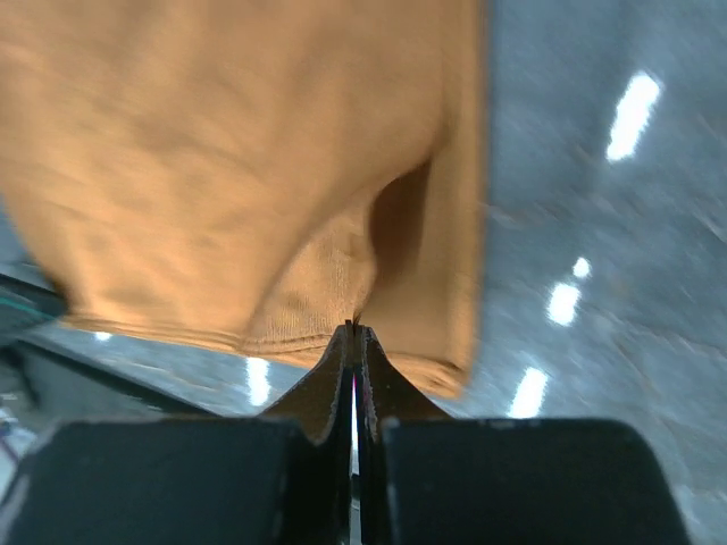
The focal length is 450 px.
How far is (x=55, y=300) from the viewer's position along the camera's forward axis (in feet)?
0.827

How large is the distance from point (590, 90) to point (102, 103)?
188 mm

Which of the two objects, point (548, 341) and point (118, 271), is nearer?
point (548, 341)

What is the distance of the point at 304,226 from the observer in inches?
7.00

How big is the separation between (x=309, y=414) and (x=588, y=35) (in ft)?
0.382

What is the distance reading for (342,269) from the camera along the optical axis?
0.586 ft

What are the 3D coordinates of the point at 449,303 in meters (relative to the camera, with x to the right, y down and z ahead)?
(0.033, 0.011, 0.167)

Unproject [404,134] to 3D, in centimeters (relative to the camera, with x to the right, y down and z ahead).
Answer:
(1.4, -4.5, 14.5)

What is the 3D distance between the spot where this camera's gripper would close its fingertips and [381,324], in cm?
3.5

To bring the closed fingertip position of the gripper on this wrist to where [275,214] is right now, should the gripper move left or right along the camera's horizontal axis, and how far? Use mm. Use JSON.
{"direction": "left", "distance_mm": 33}

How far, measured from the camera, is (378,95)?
0.142 meters

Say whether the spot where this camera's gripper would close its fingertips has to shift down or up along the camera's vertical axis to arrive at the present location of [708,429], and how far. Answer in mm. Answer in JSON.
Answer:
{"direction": "down", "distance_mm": 33}

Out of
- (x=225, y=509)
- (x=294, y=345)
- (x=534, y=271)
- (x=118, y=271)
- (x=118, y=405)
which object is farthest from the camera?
(x=118, y=405)

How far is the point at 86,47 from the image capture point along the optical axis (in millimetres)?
179

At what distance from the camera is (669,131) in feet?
0.384

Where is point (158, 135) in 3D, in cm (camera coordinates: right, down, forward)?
(-8.5, -5.8, 18.5)

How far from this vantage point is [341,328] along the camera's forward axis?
0.468ft

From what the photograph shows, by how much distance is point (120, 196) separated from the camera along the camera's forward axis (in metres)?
0.212

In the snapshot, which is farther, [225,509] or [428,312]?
[428,312]

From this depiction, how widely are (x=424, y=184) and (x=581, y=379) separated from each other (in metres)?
0.092

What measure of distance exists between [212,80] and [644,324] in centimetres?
17.3

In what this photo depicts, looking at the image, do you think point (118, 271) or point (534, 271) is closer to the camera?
point (534, 271)

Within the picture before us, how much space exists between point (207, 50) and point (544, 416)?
189 millimetres

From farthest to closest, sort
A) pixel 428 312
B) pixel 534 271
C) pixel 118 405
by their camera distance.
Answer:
1. pixel 118 405
2. pixel 428 312
3. pixel 534 271

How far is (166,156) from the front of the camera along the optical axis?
0.619 feet

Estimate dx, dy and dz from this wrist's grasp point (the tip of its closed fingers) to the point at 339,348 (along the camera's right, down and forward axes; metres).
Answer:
(-0.004, -0.001, -0.029)

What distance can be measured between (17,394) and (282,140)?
1.158 feet
